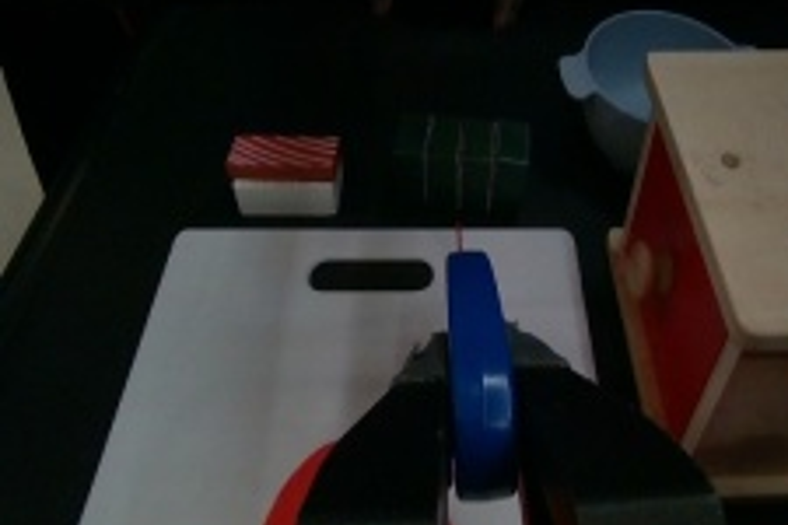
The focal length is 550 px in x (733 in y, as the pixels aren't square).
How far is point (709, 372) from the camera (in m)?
0.256
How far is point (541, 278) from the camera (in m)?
0.379
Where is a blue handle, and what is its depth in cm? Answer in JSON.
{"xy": [481, 365], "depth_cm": 10.7}
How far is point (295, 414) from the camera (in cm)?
31.8
